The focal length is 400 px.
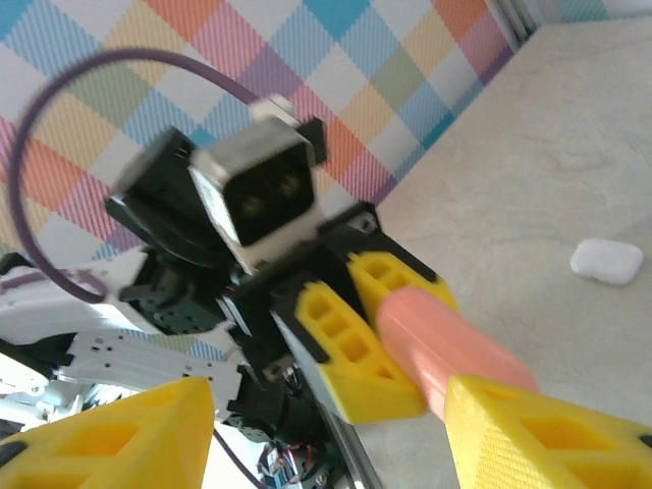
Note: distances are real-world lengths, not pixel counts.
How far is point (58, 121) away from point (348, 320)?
63.2 centimetres

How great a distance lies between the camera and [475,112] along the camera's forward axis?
727 millimetres

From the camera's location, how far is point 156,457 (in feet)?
0.212

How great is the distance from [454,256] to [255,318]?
44.8 centimetres

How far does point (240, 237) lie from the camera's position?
16.6 cm

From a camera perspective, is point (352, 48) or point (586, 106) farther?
point (352, 48)

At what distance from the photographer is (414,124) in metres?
0.800

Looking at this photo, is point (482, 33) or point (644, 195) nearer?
point (644, 195)

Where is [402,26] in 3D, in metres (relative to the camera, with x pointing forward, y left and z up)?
(0.715, -0.147, 0.394)

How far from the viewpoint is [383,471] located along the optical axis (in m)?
0.467

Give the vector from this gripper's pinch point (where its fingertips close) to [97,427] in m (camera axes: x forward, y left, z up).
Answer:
(-0.023, 0.041, 0.003)

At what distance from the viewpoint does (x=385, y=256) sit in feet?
0.586

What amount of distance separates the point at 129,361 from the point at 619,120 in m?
0.666

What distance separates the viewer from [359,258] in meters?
0.179

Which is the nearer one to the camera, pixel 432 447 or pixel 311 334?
pixel 311 334

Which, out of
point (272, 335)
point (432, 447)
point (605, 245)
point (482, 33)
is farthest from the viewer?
point (482, 33)

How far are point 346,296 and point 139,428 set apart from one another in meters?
0.129

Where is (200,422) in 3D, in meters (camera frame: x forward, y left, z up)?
(0.085, 0.026, -0.038)

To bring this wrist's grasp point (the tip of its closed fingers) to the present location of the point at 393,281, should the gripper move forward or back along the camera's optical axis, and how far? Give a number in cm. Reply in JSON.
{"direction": "forward", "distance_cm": 7.7}

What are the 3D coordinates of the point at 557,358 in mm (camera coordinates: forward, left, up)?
(404, -241, -114)

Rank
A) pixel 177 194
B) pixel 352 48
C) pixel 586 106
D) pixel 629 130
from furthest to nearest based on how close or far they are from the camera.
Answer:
1. pixel 352 48
2. pixel 586 106
3. pixel 629 130
4. pixel 177 194

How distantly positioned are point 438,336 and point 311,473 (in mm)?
484

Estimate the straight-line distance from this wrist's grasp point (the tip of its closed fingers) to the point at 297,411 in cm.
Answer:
48.5

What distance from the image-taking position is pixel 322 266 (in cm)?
19.1

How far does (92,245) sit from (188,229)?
538 millimetres

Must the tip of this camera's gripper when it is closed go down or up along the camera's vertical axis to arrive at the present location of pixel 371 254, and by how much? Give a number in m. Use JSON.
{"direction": "up", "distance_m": 0.031}

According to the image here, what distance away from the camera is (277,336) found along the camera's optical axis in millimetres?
196
